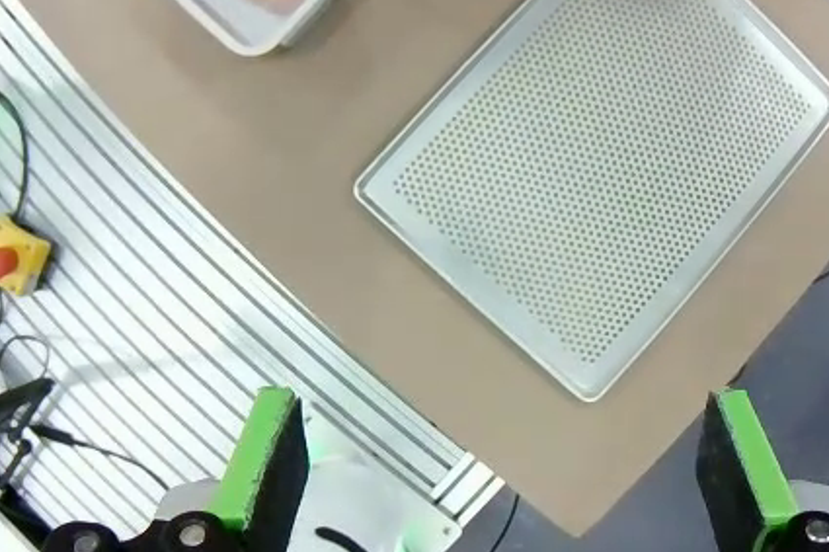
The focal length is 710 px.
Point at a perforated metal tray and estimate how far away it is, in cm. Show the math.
Pixel: (609, 145)
Endpoints: (487, 39), (725, 256)
Size in pixels = sqrt((725 - 487)^2 + (256 - 39)^2) = 322 px
Actual size: about 31.0 cm
Distance = focal length * actual size / size in pixels = 710 * 31.0 / 322 = 68.4 cm
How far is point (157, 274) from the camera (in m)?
0.77
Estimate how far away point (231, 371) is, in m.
0.78
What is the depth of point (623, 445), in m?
0.67
